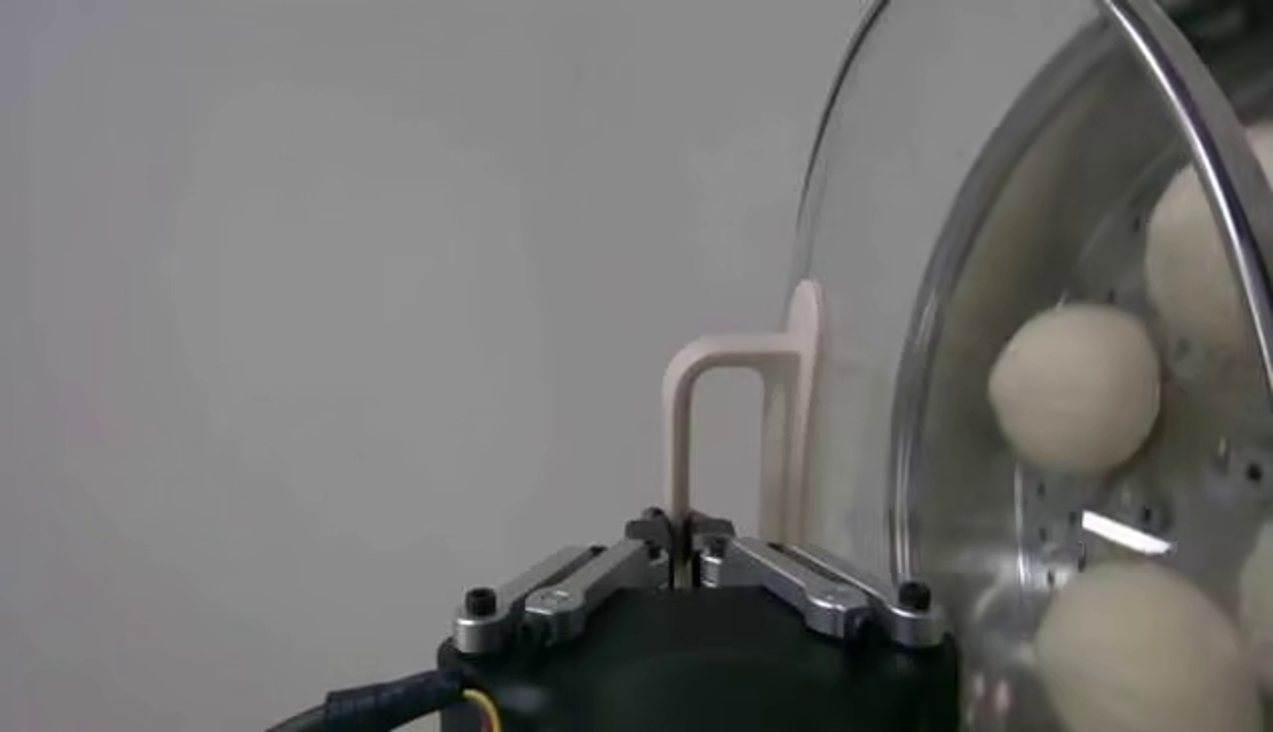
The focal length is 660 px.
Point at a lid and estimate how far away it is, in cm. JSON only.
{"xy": [997, 183], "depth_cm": 31.9}
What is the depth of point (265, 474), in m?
0.589
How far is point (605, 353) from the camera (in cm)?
56.4
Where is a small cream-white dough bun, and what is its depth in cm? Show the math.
Pixel: (1077, 366)
Edges: (1074, 305), (1074, 472)
Apparent size = 472 - 305 = 167 px
True size ≈ 7.5 cm
Depth = focal length × true size / apparent size = 660 × 7.5 / 167 = 29.6 cm
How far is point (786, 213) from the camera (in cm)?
53.9
